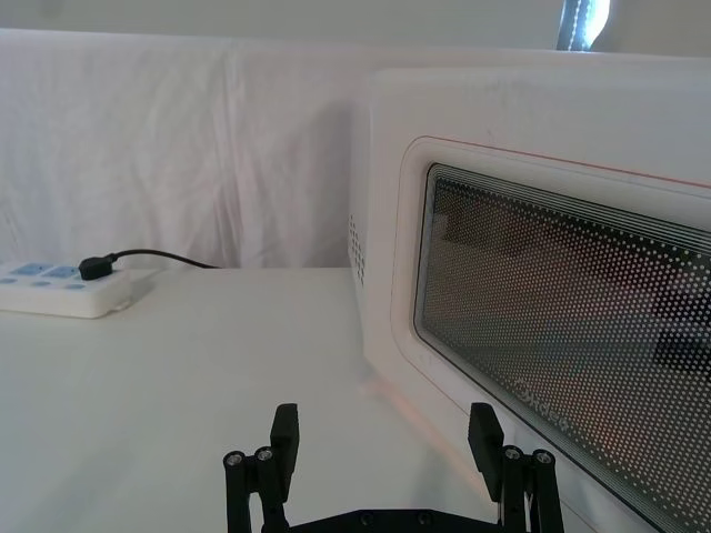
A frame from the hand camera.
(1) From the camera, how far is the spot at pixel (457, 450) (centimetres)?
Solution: 30.3 centimetres.
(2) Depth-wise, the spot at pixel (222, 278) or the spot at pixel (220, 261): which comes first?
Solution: The spot at pixel (222, 278).
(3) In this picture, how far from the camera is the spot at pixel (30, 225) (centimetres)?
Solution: 63.8 centimetres.
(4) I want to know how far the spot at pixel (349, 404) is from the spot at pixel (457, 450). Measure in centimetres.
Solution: 9.2 centimetres.
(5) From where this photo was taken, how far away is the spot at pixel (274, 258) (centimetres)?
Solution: 69.3 centimetres.
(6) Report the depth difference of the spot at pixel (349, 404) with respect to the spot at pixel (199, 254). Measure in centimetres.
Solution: -32.6 centimetres.
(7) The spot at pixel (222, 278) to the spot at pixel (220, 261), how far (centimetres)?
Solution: 10.2 centimetres.
